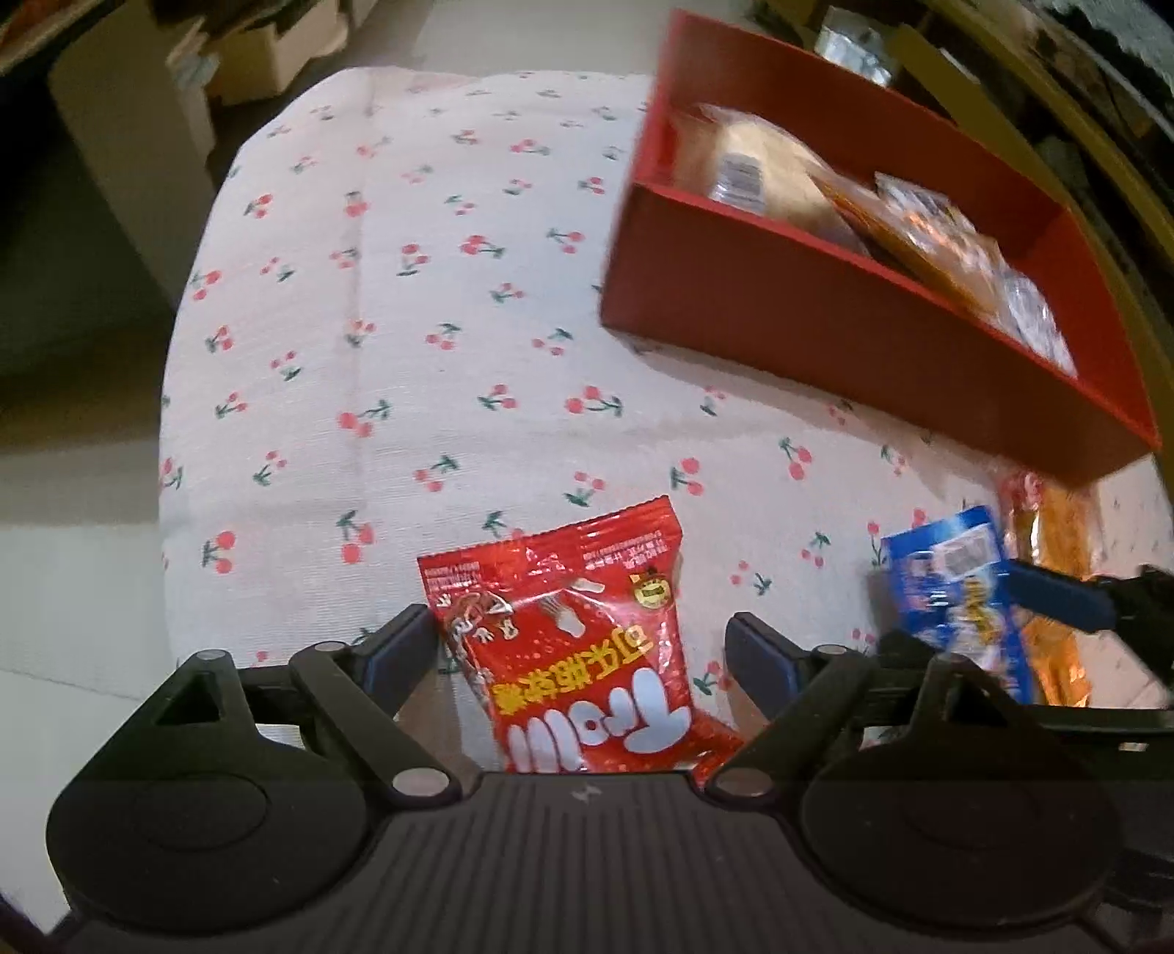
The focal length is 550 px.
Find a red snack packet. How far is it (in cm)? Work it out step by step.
Pixel: (580, 646)
Opposite edges: (473, 692), (680, 634)
Apparent span = √((680 − 473)² + (692 − 634)²) = 215 px
Physical span ≈ 5.7 cm
Distance from the camera = focal length × physical span / apparent span = 550 × 5.7 / 215 = 14.6 cm
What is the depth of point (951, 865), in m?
0.038
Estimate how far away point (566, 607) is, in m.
0.142
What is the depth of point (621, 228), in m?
0.154
